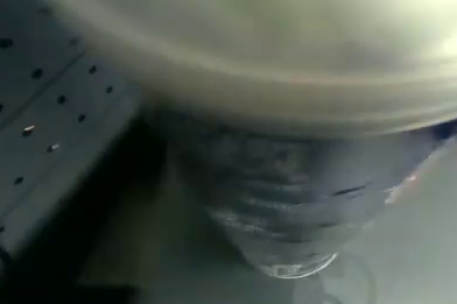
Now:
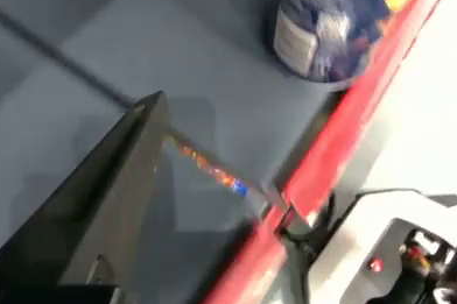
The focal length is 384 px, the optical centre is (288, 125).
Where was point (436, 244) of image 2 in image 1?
out of view
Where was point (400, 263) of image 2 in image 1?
out of view
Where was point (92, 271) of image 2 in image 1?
on the gripper
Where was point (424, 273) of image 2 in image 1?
out of view
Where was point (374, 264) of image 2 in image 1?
out of view
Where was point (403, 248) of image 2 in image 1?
out of view
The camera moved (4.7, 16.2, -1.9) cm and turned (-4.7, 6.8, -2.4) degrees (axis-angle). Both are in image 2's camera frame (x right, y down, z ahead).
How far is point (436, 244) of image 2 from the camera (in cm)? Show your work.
In image 1: out of view, so can't triangulate
Depth by eye ≈ 103.8 cm
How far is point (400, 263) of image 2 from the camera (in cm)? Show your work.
In image 1: out of view, so can't triangulate
Depth by eye ≈ 93.0 cm
